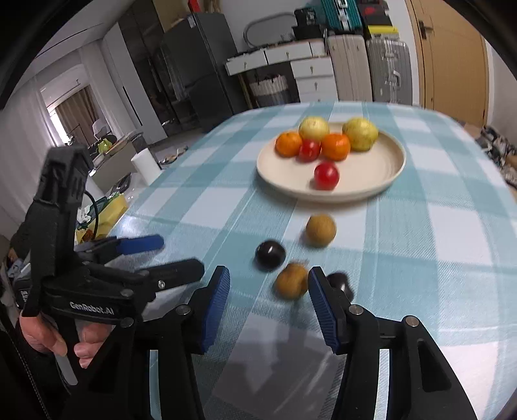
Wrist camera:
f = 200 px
### Does the rough-skinned brown round fruit near column 320, row 229 measure less than 5 centimeters from side to side? Yes or no?
Yes.

### Does the width of the dark fruit near column 270, row 254 exceed 1 centimeter? Yes or no?
Yes.

### Taking depth into account, what's the distance between the plate near column 368, row 172 and the rough-skinned brown round fruit near column 320, row 229?
Looks like 12.1 centimeters.

### How far is the plate near column 368, row 172 from me, looking through this camera?
It's about 21.6 centimeters away.

